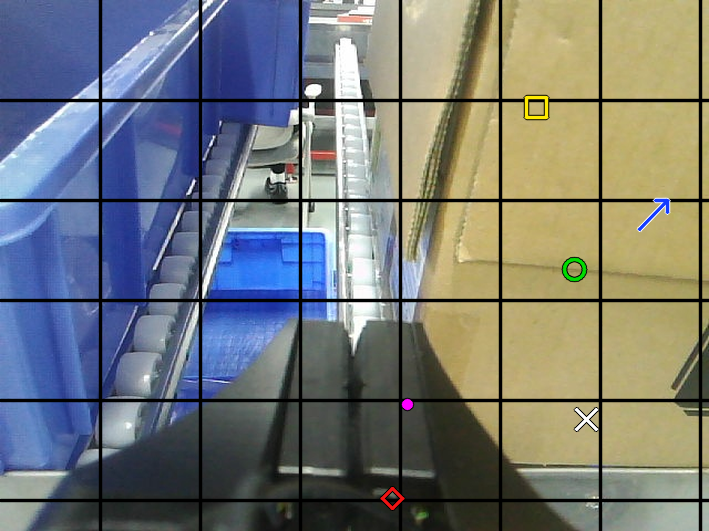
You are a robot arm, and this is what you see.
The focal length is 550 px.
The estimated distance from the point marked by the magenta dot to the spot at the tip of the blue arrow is 6 inches.
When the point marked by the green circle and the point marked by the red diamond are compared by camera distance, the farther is the point marked by the green circle.
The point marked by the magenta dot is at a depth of 3 inches.
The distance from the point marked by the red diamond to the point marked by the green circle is 7 inches.
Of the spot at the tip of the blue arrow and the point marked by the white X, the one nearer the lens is the spot at the tip of the blue arrow.
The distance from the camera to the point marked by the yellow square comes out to 7 inches.
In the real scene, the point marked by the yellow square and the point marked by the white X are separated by 7 inches, point to point.
